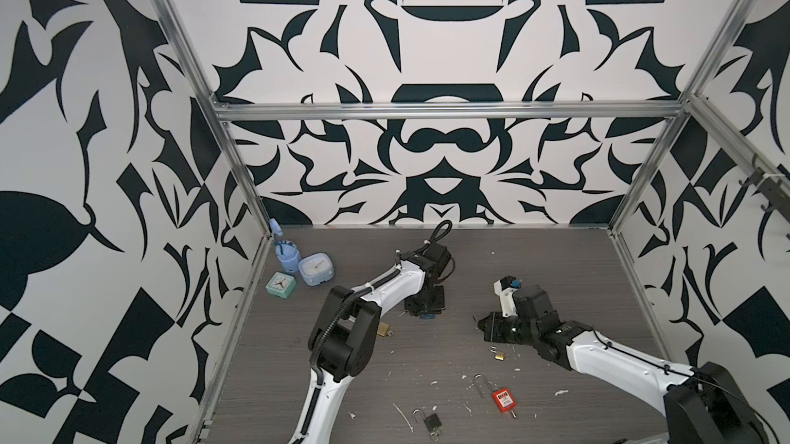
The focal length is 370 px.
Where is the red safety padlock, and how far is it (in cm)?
(502, 397), 86.1 cm
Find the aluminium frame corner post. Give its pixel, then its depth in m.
(259, 210), 1.195 m
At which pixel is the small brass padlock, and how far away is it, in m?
(499, 355), 0.940 m
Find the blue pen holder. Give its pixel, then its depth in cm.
(289, 255), 106.5 cm
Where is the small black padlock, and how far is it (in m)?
(432, 422), 0.840 m
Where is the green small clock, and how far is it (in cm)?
(279, 284), 106.0 cm
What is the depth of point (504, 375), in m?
0.916
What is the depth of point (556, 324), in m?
0.703
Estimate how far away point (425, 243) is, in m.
0.877
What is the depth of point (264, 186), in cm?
115.4
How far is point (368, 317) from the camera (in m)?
0.574
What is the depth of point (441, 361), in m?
0.942
